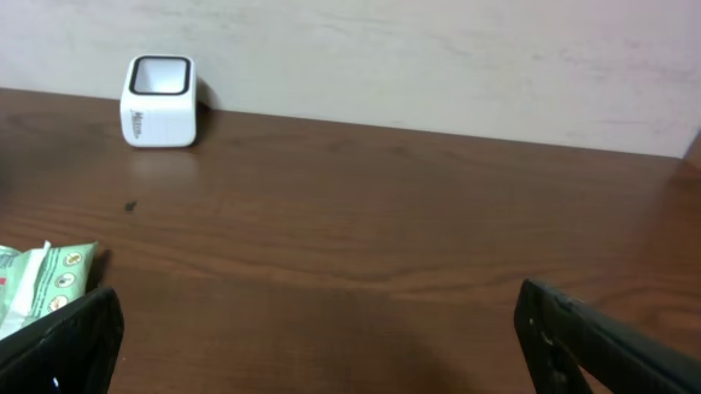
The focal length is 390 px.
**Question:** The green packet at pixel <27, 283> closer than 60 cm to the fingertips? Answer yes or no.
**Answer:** Yes

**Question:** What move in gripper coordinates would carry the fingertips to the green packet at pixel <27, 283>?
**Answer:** 19.5 cm to the left, then 10.6 cm down, then 13.7 cm forward

